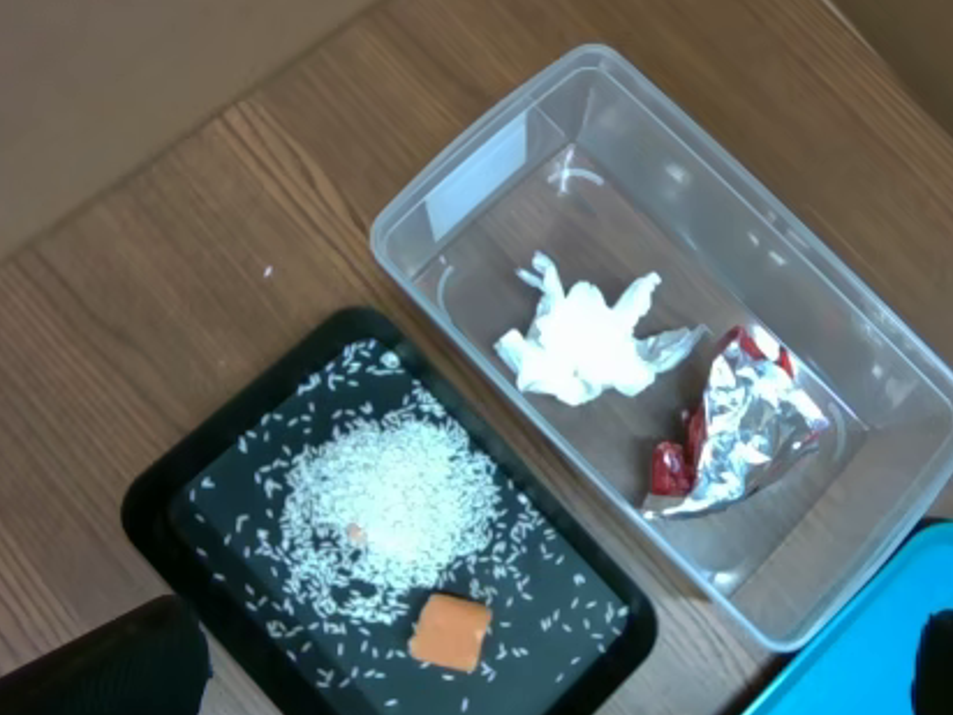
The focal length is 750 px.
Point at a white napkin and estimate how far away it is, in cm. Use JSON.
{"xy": [595, 343], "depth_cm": 45.8}
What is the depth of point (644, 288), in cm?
46.6
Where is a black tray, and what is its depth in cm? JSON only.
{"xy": [193, 533], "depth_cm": 44.8}
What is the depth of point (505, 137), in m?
0.43
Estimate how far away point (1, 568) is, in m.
0.43
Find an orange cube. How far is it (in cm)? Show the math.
Pixel: (447, 630)
Opposite edges: (440, 664), (458, 598)
Span in the image = sqrt((458 - 440)^2 + (664 - 598)^2) = 68 px
True span ≈ 3.8 cm
Distance = focal length * true span / span in the image = 750 * 3.8 / 68 = 41.9 cm
